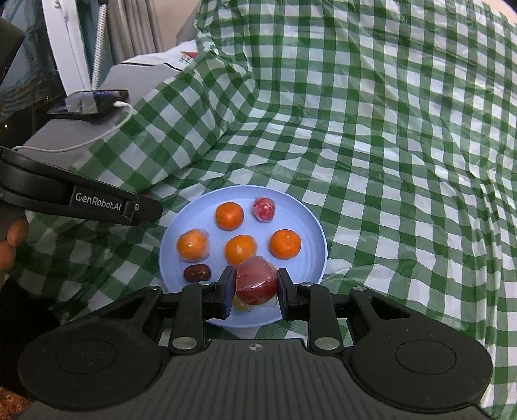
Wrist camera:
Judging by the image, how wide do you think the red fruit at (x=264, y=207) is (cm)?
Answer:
3.1
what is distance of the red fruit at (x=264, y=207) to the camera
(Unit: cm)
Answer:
31.8
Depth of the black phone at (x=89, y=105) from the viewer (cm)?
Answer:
27.3
